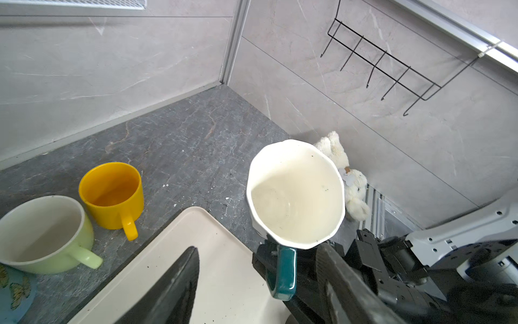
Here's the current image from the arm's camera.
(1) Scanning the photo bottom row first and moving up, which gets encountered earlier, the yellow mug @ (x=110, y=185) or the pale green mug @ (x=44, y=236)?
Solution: the pale green mug
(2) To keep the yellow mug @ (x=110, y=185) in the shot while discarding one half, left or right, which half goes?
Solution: right
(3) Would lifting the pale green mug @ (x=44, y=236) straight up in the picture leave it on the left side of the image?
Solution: yes
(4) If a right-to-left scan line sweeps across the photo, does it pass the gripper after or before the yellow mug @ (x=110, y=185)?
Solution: before
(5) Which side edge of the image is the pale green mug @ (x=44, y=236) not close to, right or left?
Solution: right
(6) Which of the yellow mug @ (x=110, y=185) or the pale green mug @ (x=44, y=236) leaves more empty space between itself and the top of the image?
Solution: the pale green mug
